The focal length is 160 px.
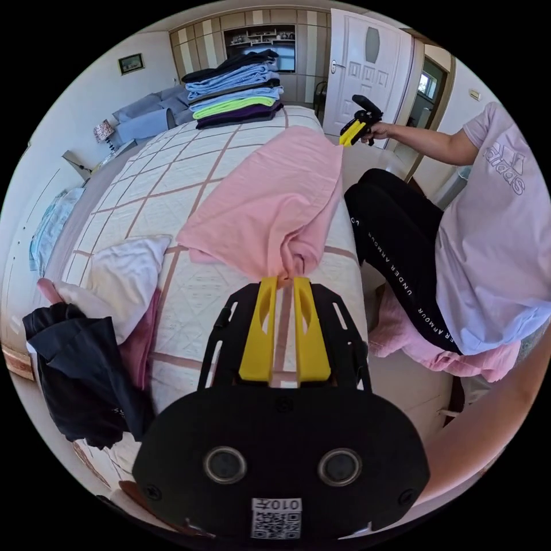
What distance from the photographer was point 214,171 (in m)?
0.311

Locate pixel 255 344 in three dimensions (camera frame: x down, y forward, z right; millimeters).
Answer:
(31, 74, -10)

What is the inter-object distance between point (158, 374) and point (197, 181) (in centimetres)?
38.3

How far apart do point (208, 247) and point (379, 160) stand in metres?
2.035

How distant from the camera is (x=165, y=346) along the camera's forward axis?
0.181 metres

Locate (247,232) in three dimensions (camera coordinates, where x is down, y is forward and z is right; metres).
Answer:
(-0.065, 0.210, -0.040)

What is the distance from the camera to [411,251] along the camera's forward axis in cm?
28.5

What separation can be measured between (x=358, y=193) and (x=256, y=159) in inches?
10.42

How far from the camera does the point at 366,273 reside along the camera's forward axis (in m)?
0.784

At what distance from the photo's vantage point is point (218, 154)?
347 millimetres

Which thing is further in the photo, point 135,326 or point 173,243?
point 173,243

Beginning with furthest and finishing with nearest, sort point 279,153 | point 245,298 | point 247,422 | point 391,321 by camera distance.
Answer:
point 391,321, point 279,153, point 245,298, point 247,422

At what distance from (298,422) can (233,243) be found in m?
0.201

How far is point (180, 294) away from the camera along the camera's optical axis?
0.678 feet

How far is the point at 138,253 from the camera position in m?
0.204

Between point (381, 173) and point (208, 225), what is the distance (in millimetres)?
491

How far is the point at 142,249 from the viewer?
0.208m

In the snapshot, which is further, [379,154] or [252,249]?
[379,154]

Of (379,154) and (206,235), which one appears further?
(379,154)

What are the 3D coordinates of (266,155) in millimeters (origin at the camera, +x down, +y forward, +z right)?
(-273, 292, -23)

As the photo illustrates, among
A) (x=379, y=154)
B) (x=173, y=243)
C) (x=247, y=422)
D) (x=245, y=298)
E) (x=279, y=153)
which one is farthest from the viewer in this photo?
(x=379, y=154)

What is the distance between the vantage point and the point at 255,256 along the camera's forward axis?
0.207 m

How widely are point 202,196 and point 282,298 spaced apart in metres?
0.261
